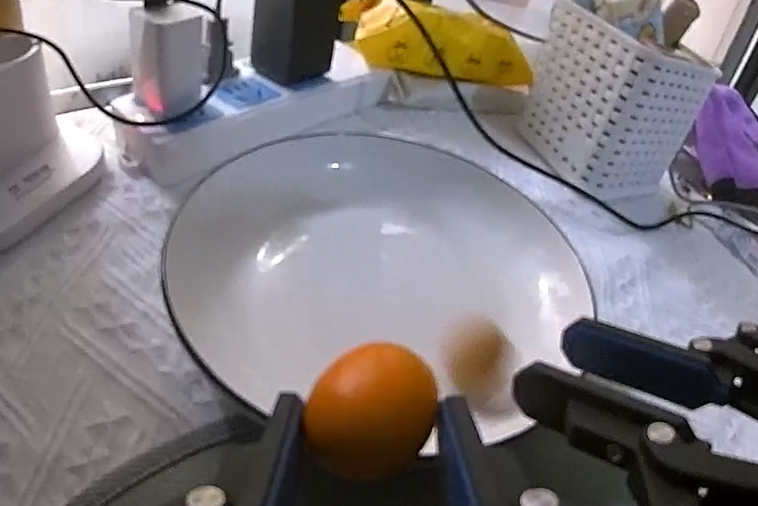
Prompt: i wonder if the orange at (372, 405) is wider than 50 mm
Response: no

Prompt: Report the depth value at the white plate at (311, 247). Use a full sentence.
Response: The camera is separated from the white plate at (311, 247) by 218 mm.

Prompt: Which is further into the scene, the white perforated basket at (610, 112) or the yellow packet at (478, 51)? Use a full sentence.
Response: Measured from the camera, the farther of the white perforated basket at (610, 112) and the yellow packet at (478, 51) is the yellow packet.

